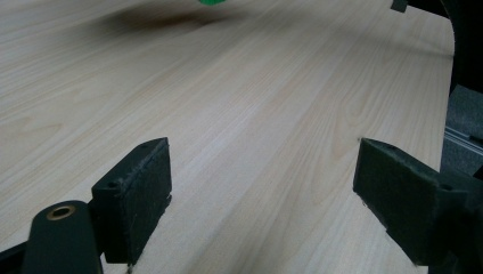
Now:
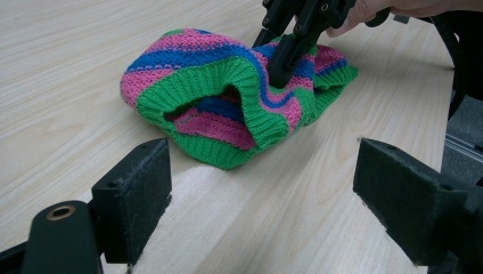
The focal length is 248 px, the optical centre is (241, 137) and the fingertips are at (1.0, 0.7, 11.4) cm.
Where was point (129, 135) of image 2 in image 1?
[111, 134]
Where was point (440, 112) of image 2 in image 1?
[439, 105]
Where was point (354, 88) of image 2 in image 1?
[350, 80]
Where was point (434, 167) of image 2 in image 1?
[434, 166]
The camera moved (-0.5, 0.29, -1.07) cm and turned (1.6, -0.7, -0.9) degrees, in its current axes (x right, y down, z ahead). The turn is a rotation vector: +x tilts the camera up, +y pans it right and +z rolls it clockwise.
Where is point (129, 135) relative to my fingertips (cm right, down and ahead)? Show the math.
In image 1: (111, 134)
Lens distortion: small
With the camera's turn undone = (111, 134) rotated by (-1.6, 0.7, 0.9) degrees = (115, 139)
Parallax in x = 115 - 129 = -14 px
Pixels from centre = 115 - 241 = -126 px
Depth = (focal length * move right - pixels from centre * move ahead) / parallax = (248 * (-0.5) - (-126) * (-1.07)) / (-14) = (-124 - 134.82) / (-14) = -258.82 / (-14) = 18.5 cm
Right of the camera = (x - centre x) * depth / focal length = (129 - 241) * 18.5 / 248 = -8.4 cm
Down from the camera = (y - centre y) * depth / focal length = (135 - 137) * 18.5 / 248 = -0.1 cm
Offset = (right, down, depth) - fingertips = (-8.4, -0.1, 18.5) - (1.0, 0.7, 11.4) = (-9.4, -0.8, 7.1) cm
Between the fingers? no
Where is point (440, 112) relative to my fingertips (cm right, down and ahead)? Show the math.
In image 1: (439, 105)
Lens distortion: small
With the camera's turn undone = (439, 105) rotated by (-1.6, 0.7, 0.9) degrees = (444, 115)
Parallax in x = 444 - 440 = 4 px, too small to triangulate
Depth by eye ≈ 23.7 cm
Right of the camera ≈ 19.2 cm
Down from the camera ≈ -2.4 cm
Offset = (right, down, depth) - fingertips = (19.2, -2.4, 23.7) - (1.0, 0.7, 11.4) = (18.2, -3.1, 12.3) cm
Between the fingers? no
